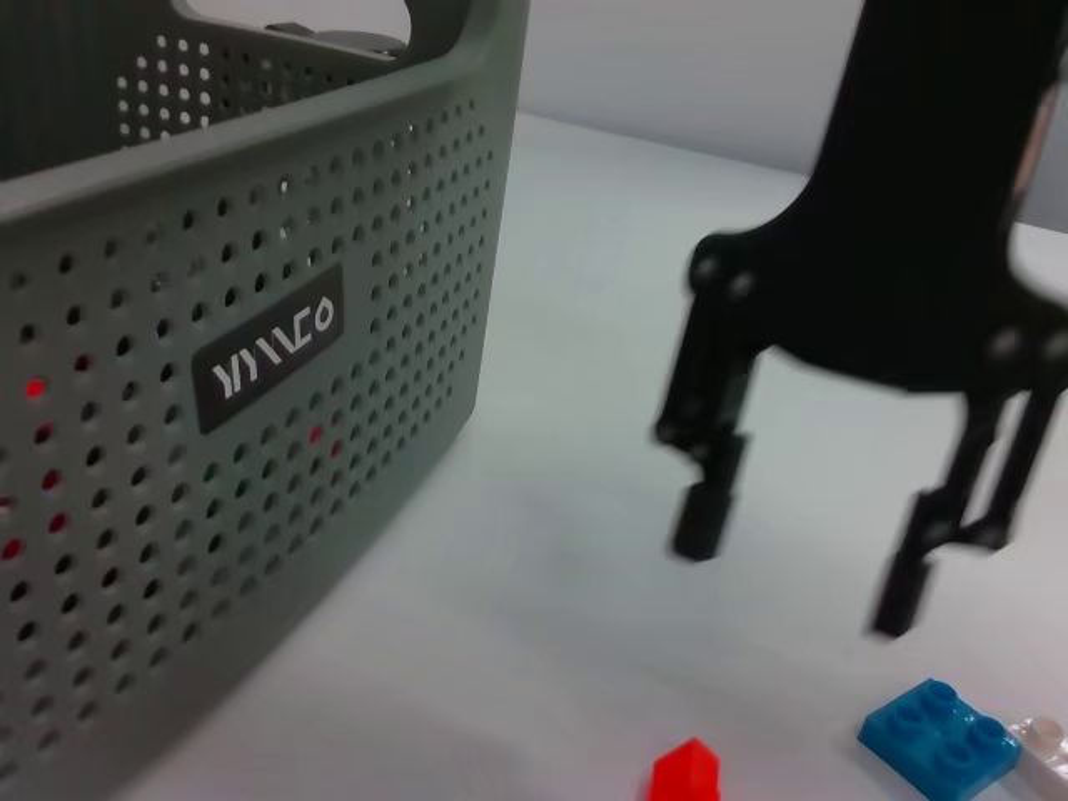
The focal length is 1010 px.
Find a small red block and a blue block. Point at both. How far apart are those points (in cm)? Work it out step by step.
Small red block: pixel (688, 771), depth ≈ 26.4 cm
Blue block: pixel (952, 750), depth ≈ 28.5 cm
Gap across the image ≈ 7.6 cm
Depth gap = 28.5 − 26.4 = 2.1 cm
Distance = √(gap across the image² + depth gap²) = √(7.6² + 2.1²) = 7.9 cm
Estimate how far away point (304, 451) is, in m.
0.269
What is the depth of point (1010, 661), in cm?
32.9
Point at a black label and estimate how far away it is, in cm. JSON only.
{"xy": [246, 362], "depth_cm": 23.3}
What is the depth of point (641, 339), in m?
0.504
